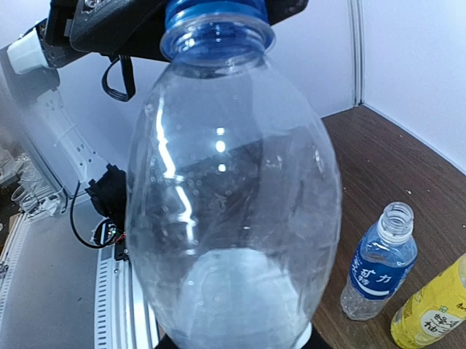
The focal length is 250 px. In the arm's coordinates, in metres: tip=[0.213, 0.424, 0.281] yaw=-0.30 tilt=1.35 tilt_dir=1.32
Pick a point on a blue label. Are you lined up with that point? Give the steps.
Blue label: pixel (376, 280)
Spot straight below the gripper: (240, 305)
Offset right in the picture ≈ 0.103 m
Offset up in the picture ≈ 0.051 m
Picture right, in the arm's axes = (cos(yaw), sin(yaw)) = (cos(-0.30), sin(-0.30)) = (0.955, -0.296)
Picture up, in the arm's axes = (-sin(yaw), cos(yaw)) = (0.296, 0.955)
Move = offset right * picture right + offset up * picture up = 0.103 * (0.955, -0.296) + 0.051 * (0.296, 0.955) = (0.113, 0.018) m
New position = tip + move = (0.213, 0.424) + (0.113, 0.018) = (0.326, 0.442) m
Length of the move = sqrt(0.113^2 + 0.018^2) = 0.114 m
Lined up (within 0.02 m)? 0.114 >= 0.02, so no
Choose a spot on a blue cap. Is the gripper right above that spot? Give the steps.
Blue cap: pixel (180, 10)
Spot straight below the gripper: (240, 305)
Offset right in the picture ≈ 0.006 m (as if seen from straight overhead; perspective puts the point's pixel left of the landing spot)
Offset up in the picture ≈ 0.028 m
Picture right, in the arm's axes = (cos(yaw), sin(yaw)) = (cos(-0.30), sin(-0.30)) = (0.955, -0.296)
Picture up, in the arm's axes = (-sin(yaw), cos(yaw)) = (0.296, 0.955)
Move = offset right * picture right + offset up * picture up = 0.006 * (0.955, -0.296) + 0.028 * (0.296, 0.955) = (0.014, 0.025) m
New position = tip + move = (0.213, 0.424) + (0.014, 0.025) = (0.227, 0.449) m
Length of the move = sqrt(0.014^2 + 0.025^2) = 0.029 m
Lined up (within 0.02 m)? 0.029 >= 0.02, so no
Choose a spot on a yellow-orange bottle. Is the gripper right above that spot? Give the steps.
Yellow-orange bottle: pixel (419, 314)
Spot straight below the gripper: (240, 305)
Offset right in the picture ≈ 0.159 m
Offset up in the picture ≈ 0.015 m (as if seen from straight overhead; perspective puts the point's pixel below the landing spot)
Picture right, in the arm's axes = (cos(yaw), sin(yaw)) = (cos(-0.30), sin(-0.30)) = (0.955, -0.296)
Picture up, in the arm's axes = (-sin(yaw), cos(yaw)) = (0.296, 0.955)
Move = offset right * picture right + offset up * picture up = 0.159 * (0.955, -0.296) + 0.015 * (0.296, 0.955) = (0.156, -0.033) m
New position = tip + move = (0.213, 0.424) + (0.156, -0.033) = (0.369, 0.391) m
Length of the move = sqrt(0.156^2 + (-0.033)^2) = 0.159 m
Lined up (within 0.02 m)? 0.159 >= 0.02, so no
